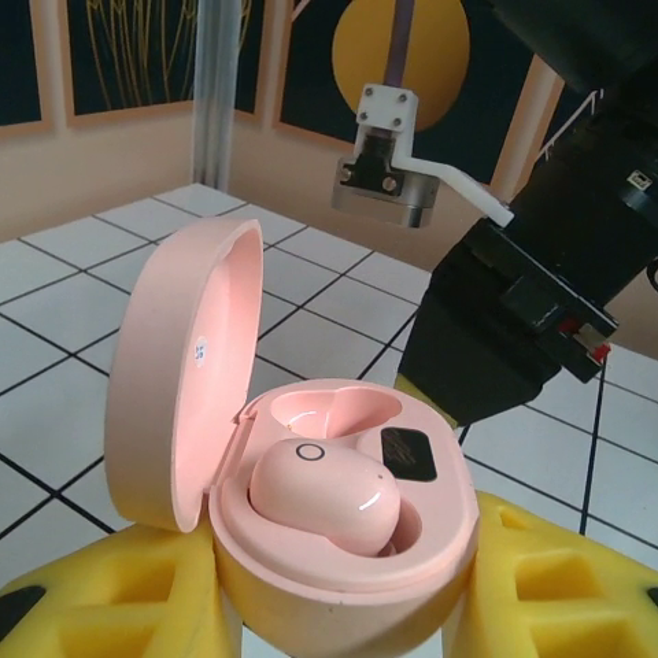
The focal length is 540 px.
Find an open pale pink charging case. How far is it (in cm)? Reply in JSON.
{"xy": [343, 581], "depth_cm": 6.3}
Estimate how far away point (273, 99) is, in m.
0.76
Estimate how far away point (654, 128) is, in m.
0.18
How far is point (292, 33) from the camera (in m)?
0.71
